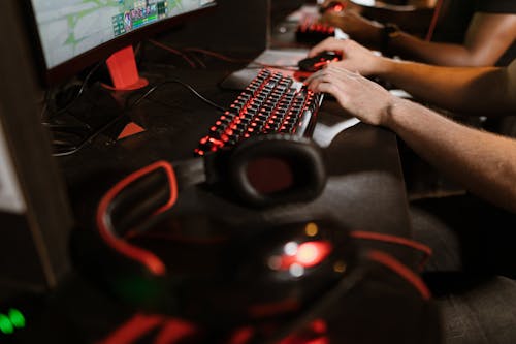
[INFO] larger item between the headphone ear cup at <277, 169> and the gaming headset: the gaming headset
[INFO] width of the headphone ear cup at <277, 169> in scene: 74 mm
